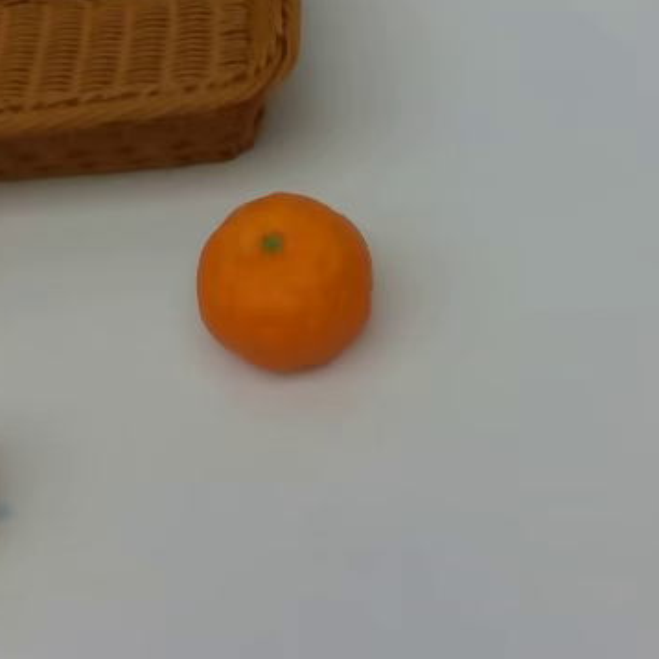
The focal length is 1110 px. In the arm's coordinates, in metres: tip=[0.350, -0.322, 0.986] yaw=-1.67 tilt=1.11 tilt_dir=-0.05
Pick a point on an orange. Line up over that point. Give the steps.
Orange: at (284, 282)
Spot straight below the gripper: below the picture
Offset right in the picture ≈ -0.022 m
Offset up in the picture ≈ 0.206 m
Picture right, in the arm's axes = (cos(yaw), sin(yaw)) = (cos(-1.67), sin(-1.67)) = (-0.099, -0.995)
Picture up, in the arm's axes = (-sin(yaw), cos(yaw)) = (0.995, -0.099)
Move = offset right · picture right + offset up · picture up = -0.022 · (-0.099, -0.995) + 0.206 · (0.995, -0.099) = (0.207, 0.001) m
New position = tip + move = (0.350, -0.322) + (0.207, 0.001) = (0.557, -0.321) m
Distance to move = √(0.207² + 0.001²) = 0.207 m
Lined up already (within 0.02 m)? 0.207 ≥ 0.02, so no
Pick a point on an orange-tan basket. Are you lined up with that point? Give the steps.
Orange-tan basket: at (10, 135)
Spot straight below the gripper: below the picture
Offset right in the picture ≈ -0.145 m
Offset up in the picture ≈ 0.299 m
Picture right, in the arm's axes = (cos(yaw), sin(yaw)) = (cos(-1.67), sin(-1.67)) = (-0.099, -0.995)
Picture up, in the arm's axes = (-sin(yaw), cos(yaw)) = (0.995, -0.099)
Move = offset right · picture right + offset up · picture up = -0.145 · (-0.099, -0.995) + 0.299 · (0.995, -0.099) = (0.312, 0.115) m
New position = tip + move = (0.350, -0.322) + (0.312, 0.115) = (0.662, -0.207) m
Distance to move = √(0.312² + 0.115²) = 0.333 m
Lined up (within 0.02 m)? 0.333 ≥ 0.02, so no
